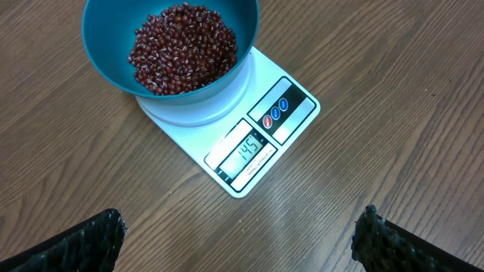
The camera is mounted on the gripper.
| forward gap from the gripper tips along the approach axis to the scale at x=287, y=113 (m) | 0.20 |
| the scale at x=287, y=113 left-right relation to gripper | right |
